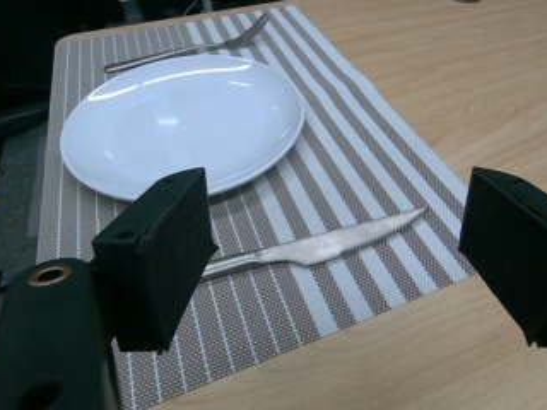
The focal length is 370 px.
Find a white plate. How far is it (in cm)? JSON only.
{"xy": [197, 111], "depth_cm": 34.6}
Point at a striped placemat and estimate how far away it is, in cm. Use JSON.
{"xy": [359, 173], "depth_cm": 29.7}
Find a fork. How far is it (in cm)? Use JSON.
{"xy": [240, 41], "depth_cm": 43.8}
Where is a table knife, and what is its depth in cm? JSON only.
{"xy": [310, 251], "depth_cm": 24.3}
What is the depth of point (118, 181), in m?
0.280
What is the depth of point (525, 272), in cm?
8.4
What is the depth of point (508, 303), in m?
0.090
